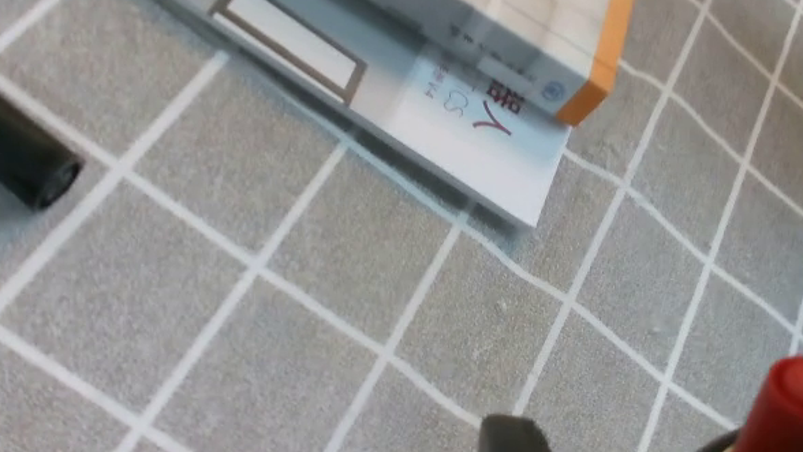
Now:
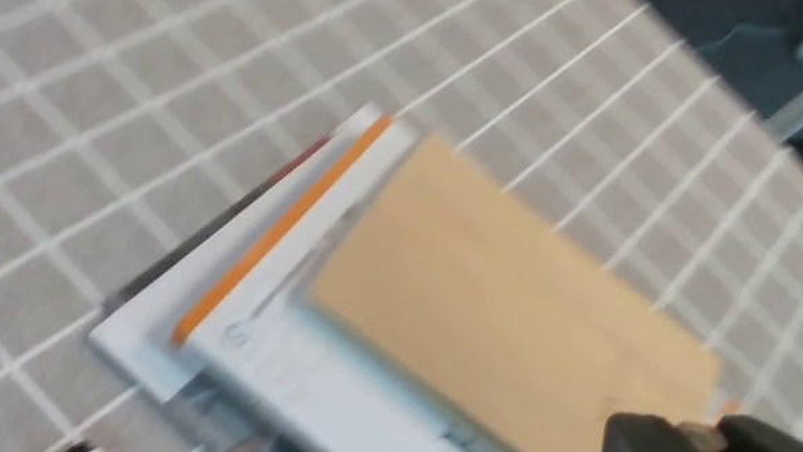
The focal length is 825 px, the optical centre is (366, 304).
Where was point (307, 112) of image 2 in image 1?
out of view
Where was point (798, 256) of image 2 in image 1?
out of view
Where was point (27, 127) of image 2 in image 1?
out of view
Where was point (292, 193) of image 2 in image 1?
out of view
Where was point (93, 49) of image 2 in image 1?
out of view
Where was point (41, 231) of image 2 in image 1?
out of view
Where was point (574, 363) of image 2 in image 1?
out of view
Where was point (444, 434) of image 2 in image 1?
out of view
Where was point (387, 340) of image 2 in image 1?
out of view
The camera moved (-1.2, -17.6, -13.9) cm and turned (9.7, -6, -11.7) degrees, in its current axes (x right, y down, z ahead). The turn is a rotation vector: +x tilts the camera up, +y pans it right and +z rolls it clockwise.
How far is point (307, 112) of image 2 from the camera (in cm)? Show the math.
In image 1: out of view, so can't triangulate
Depth by eye ≈ 47.3 cm
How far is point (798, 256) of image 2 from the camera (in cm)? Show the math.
In image 1: out of view, so can't triangulate
Depth by eye ≈ 58.1 cm
